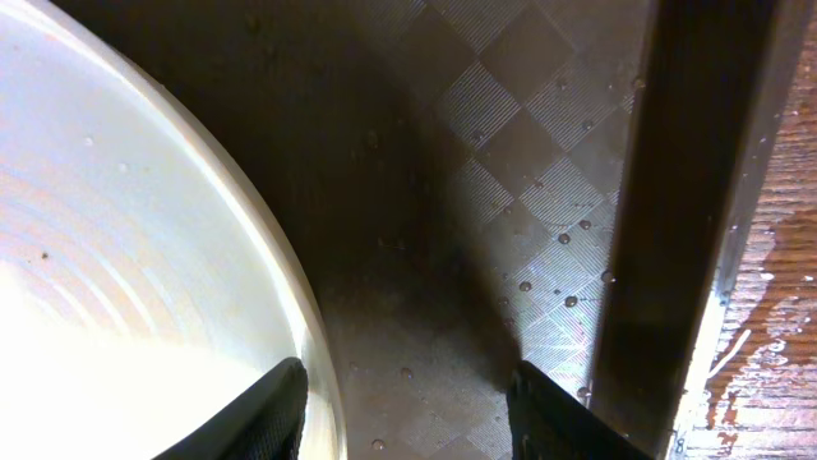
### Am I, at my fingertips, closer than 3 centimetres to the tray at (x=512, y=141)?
No.

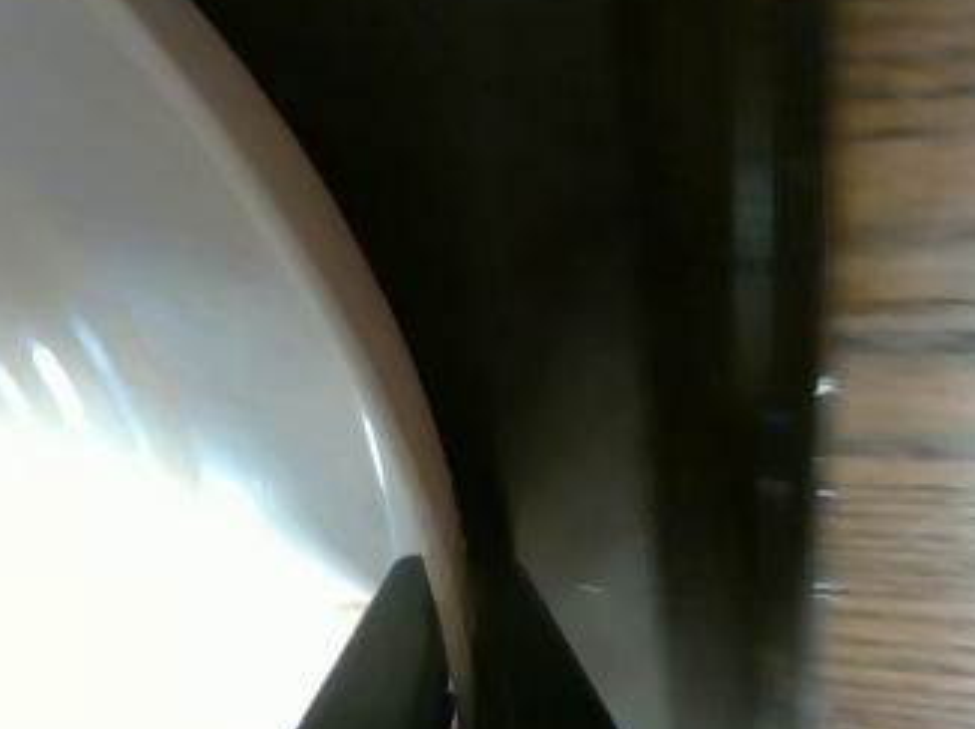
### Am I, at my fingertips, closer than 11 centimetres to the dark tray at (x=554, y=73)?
Yes.

